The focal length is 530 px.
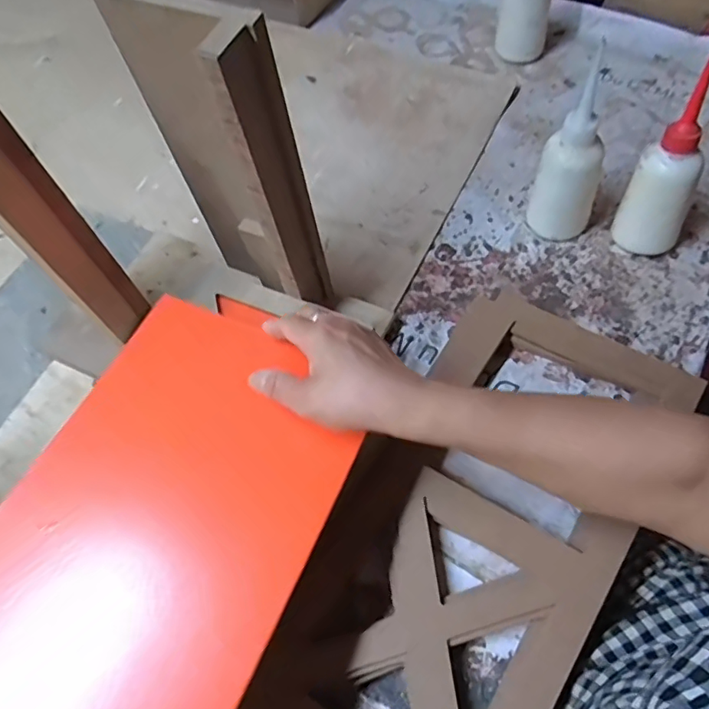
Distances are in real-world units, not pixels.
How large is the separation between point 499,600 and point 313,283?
1.020ft

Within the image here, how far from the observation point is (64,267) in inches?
16.40

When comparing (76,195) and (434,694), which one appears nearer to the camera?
(434,694)

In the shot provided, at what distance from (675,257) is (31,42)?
0.895 m

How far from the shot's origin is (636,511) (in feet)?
1.035

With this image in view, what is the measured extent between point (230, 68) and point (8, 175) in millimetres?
158

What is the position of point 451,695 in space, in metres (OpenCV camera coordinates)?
(0.068, 0.236, 0.335)

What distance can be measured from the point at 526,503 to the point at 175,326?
31.2 centimetres

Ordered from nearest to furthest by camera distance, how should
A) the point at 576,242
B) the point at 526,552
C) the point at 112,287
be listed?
the point at 526,552 < the point at 112,287 < the point at 576,242

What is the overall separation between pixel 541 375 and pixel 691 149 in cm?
22.7

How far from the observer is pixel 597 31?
74.4cm

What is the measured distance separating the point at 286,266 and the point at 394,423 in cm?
19.4

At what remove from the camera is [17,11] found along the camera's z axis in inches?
34.70

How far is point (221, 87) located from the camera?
0.334 metres

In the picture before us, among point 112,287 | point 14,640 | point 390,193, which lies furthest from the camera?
point 390,193

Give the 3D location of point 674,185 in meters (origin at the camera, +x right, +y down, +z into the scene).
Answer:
(0.295, -0.152, 0.494)

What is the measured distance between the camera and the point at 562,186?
521mm

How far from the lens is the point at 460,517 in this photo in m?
0.405

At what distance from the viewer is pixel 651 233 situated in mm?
526

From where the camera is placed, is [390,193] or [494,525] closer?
[494,525]

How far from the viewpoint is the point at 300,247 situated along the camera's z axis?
0.463 metres

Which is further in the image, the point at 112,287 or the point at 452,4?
the point at 452,4

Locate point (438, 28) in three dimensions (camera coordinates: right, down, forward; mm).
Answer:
(119, -439, 795)
